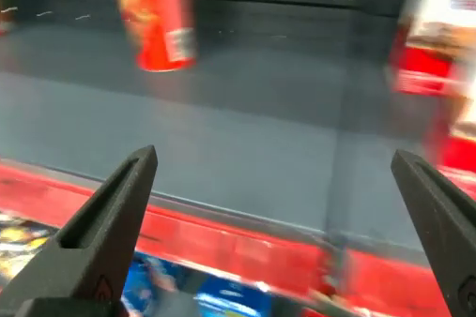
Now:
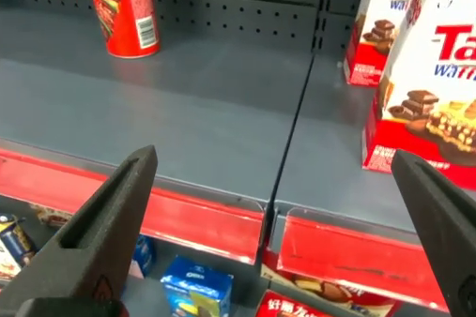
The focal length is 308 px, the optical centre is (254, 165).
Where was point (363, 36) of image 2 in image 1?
[410, 39]
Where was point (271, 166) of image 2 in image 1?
[325, 190]
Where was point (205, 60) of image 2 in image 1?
[239, 71]
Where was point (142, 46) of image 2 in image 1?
[174, 58]
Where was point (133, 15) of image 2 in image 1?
[164, 27]
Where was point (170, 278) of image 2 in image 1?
[204, 295]
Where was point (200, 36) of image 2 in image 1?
[231, 44]
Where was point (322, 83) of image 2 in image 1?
[366, 92]
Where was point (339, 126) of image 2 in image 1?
[392, 140]
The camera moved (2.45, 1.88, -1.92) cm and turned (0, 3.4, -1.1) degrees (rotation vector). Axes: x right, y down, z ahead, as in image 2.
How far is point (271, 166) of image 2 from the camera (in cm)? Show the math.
In image 1: (325, 190)
Lens distortion: small
Without the rotation = (325, 190) rotated by (0, -3.4, 1.1) degrees = (306, 191)
Shift in x = 306 - 271 = 35 px
Pixels from centre = 306 - 254 = 52 px
Depth = (focal length * move right - pixels from centre * move ahead) / shift = (308 * 2.45 - 52 * (-1.92)) / 35 = (754.6 - (-99.84)) / 35 = 854.44 / 35 = 24.4 cm
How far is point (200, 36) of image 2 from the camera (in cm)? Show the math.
In image 1: (231, 44)
Lens distortion: small
Without the rotation = (231, 44) rotated by (0, -3.4, 1.1) degrees = (215, 43)
Shift in x = 215 - 200 = 15 px
Pixels from centre = 215 - 254 = -39 px
Depth = (focal length * move right - pixels from centre * move ahead) / shift = (308 * 2.45 - (-39) * (-1.92)) / 15 = (754.6 - 74.88) / 15 = 679.72 / 15 = 45.3 cm
